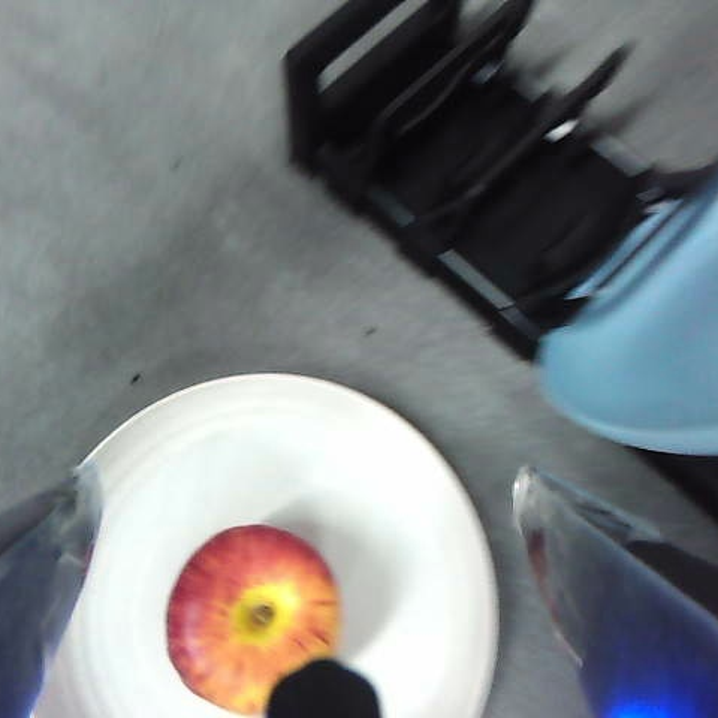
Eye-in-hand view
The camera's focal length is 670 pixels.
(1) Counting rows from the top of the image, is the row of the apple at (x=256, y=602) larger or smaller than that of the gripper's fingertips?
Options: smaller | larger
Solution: larger
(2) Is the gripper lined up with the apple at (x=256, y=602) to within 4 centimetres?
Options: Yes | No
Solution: No
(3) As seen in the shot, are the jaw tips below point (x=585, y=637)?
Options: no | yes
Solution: no
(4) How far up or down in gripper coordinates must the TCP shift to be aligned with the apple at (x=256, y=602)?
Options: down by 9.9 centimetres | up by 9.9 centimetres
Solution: down by 9.9 centimetres
